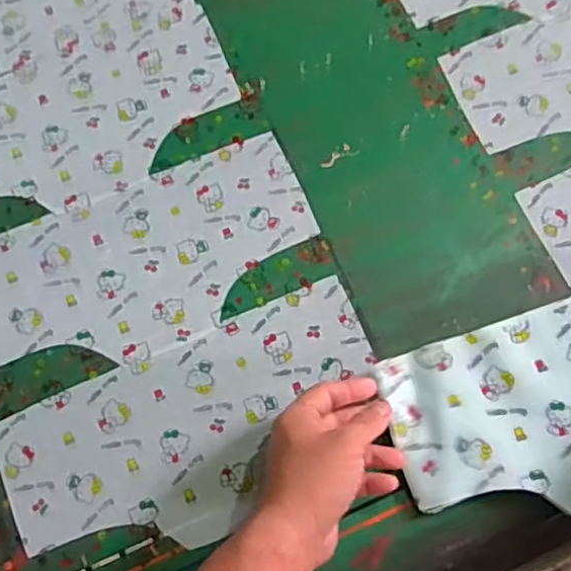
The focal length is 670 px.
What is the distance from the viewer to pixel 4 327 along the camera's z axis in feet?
2.05

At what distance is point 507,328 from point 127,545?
0.37 meters

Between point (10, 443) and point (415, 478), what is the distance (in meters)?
0.35

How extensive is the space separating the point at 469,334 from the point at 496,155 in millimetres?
190

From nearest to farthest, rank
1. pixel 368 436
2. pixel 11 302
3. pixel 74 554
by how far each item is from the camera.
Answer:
pixel 368 436
pixel 74 554
pixel 11 302

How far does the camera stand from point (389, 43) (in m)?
0.70

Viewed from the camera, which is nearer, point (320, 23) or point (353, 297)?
point (353, 297)

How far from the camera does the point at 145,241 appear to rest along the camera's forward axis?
642 mm

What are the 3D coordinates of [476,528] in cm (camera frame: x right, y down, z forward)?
(15.7, 20.1, 53.3)

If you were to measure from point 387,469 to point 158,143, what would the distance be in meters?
0.38

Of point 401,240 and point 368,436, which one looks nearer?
point 368,436

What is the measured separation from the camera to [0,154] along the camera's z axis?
68.4 cm

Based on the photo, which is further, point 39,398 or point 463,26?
point 463,26

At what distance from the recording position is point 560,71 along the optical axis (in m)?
0.68

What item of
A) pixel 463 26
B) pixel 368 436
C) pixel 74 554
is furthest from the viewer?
pixel 463 26

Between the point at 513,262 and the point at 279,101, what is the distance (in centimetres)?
27.9

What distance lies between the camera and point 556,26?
70.1cm

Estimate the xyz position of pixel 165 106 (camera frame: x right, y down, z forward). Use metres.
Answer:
(-0.117, -0.175, 0.693)

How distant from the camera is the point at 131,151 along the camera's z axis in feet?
2.22

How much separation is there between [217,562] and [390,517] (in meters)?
0.18

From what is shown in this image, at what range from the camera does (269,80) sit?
69.8cm

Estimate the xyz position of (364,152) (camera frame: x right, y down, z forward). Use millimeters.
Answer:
(79, -128, 664)

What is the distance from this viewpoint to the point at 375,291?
0.61 m
